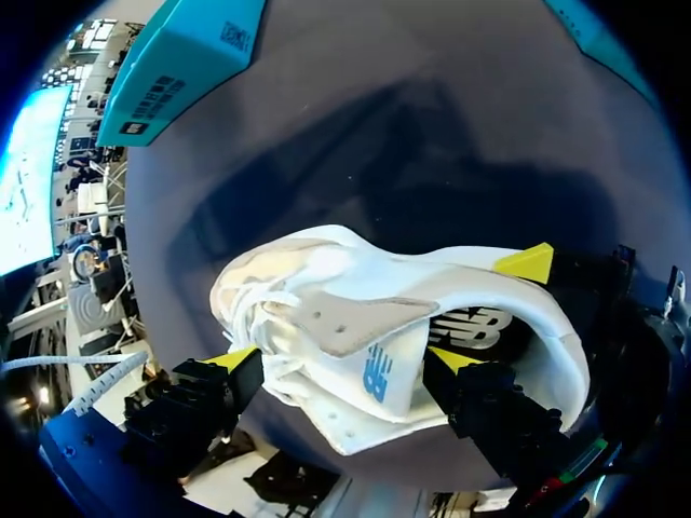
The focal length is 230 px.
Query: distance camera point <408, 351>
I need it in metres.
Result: 0.084
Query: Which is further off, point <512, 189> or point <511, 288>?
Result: point <512, 189>
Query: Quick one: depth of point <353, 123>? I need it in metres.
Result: 0.165
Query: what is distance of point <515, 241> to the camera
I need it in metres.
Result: 0.137
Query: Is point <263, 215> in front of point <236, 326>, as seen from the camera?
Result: No
